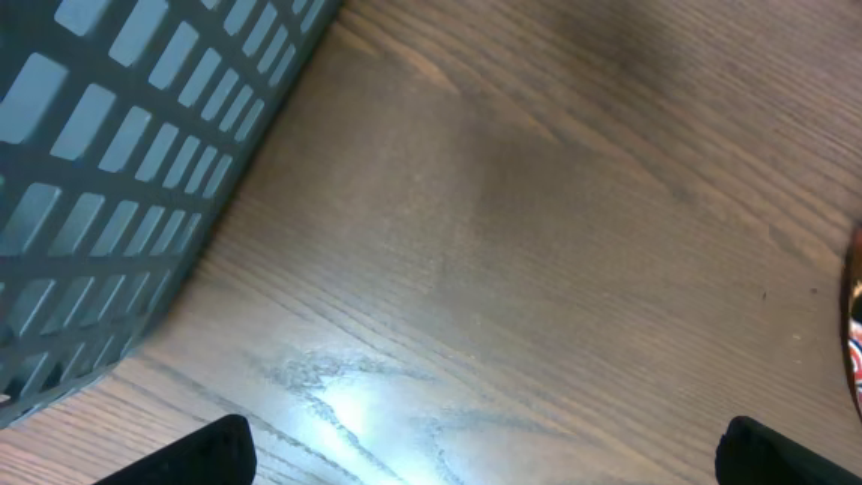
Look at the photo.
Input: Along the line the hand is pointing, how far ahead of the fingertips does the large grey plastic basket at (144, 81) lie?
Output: Estimated 4.6 inches.
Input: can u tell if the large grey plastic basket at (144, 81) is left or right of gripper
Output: The answer is left.
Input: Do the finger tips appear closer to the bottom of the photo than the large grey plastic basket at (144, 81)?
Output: Yes.
